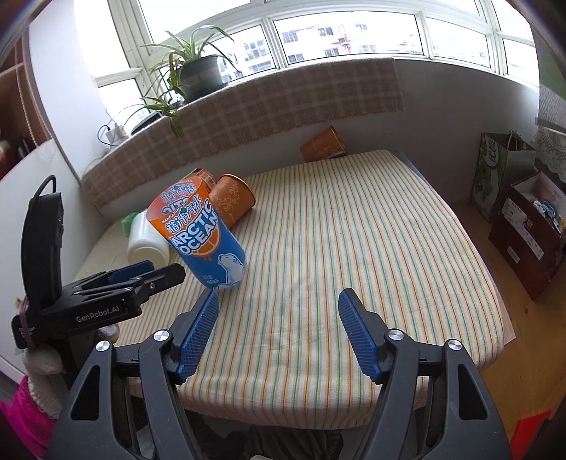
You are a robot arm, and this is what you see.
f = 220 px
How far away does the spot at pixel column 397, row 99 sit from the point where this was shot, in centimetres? 34.3
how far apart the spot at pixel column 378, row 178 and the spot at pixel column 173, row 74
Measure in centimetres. 47.0
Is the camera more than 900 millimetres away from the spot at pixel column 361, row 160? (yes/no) No
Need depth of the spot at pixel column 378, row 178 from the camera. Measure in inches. 12.7
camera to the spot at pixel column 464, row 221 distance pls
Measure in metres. 0.466
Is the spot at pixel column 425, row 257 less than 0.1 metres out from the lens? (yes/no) No
